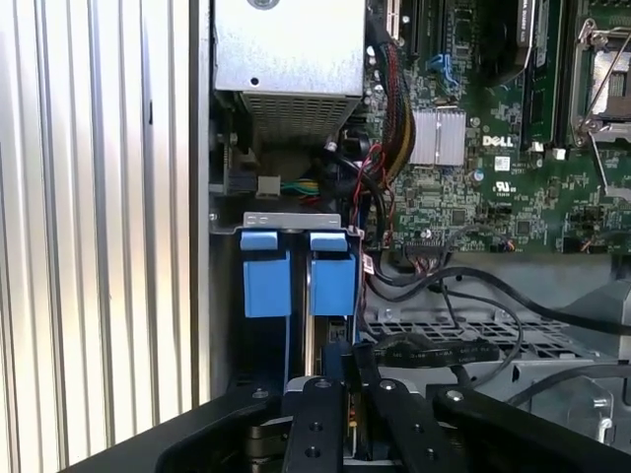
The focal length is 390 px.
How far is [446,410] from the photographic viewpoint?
4.04 inches

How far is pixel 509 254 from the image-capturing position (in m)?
0.342

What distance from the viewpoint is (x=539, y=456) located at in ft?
0.276

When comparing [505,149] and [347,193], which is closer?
[347,193]

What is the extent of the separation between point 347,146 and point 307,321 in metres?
0.161

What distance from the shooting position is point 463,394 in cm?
10.8

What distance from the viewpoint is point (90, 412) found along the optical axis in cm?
32.3

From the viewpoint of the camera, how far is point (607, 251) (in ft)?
1.098

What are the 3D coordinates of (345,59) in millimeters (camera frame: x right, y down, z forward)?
(13, -76, 163)

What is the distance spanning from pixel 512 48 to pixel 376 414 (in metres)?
0.251

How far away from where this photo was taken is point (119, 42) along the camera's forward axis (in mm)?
303

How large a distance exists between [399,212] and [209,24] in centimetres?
20.7

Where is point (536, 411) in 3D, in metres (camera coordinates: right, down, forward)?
(0.143, 0.109, 0.249)

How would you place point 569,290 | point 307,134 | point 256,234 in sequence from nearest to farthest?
point 256,234 → point 307,134 → point 569,290

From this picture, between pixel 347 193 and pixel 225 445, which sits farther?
pixel 347 193

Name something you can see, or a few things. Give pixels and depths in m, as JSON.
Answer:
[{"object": "drive cage", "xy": [268, 288], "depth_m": 0.178}, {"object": "disk", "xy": [334, 286], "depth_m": 0.179}]

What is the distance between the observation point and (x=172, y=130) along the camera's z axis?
1.031 feet

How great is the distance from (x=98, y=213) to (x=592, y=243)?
41.5 cm
